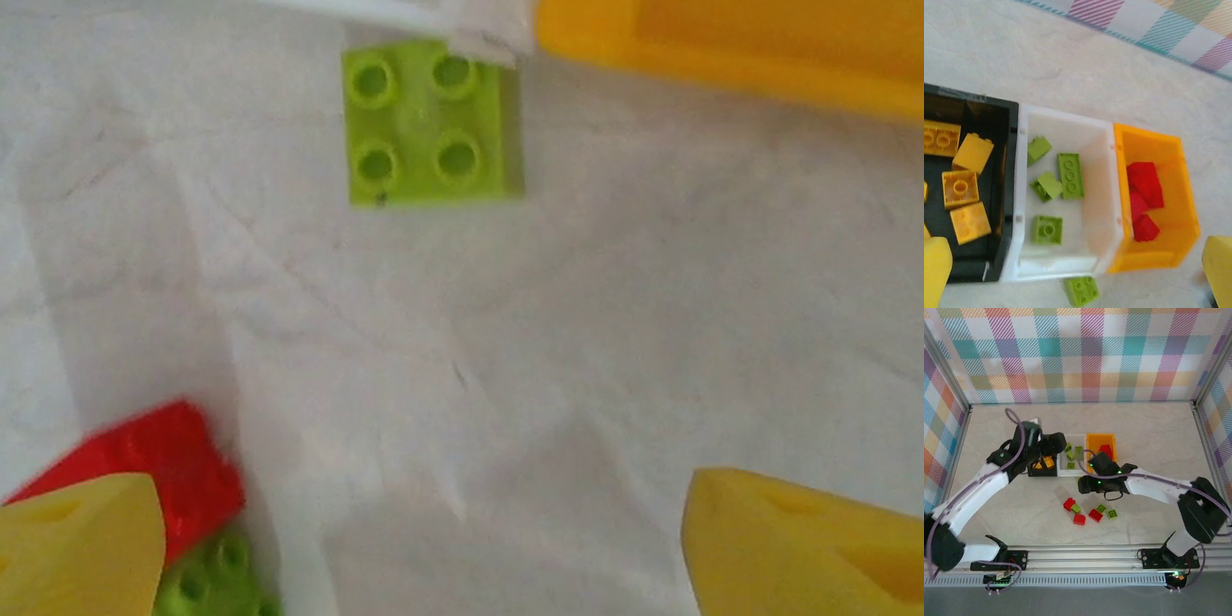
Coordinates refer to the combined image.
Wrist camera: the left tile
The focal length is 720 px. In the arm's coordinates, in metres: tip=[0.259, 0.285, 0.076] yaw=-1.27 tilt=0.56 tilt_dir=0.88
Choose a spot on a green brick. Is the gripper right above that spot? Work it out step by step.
Green brick: at (221, 605)
Where the gripper would land: (515, 403)
Error right in the picture ≈ -0.064 m
Error up in the picture ≈ -0.046 m
Picture right, in the arm's axes = (cos(yaw), sin(yaw)) = (cos(-1.27), sin(-1.27)) = (0.296, -0.955)
Picture up, in the arm's axes = (-sin(yaw), cos(yaw)) = (0.955, 0.296)
Move = error right × picture right + error up × picture up = -0.064 × (0.296, -0.955) + (-0.046) × (0.955, 0.296) = (-0.063, 0.048) m
Goal = tip + move = (0.259, 0.285) + (-0.063, 0.048) = (0.196, 0.333) m
Length of the move = √((-0.063)² + 0.048²) = 0.079 m
Lined up (within 0.02 m)? 0.079 ≥ 0.02, so no
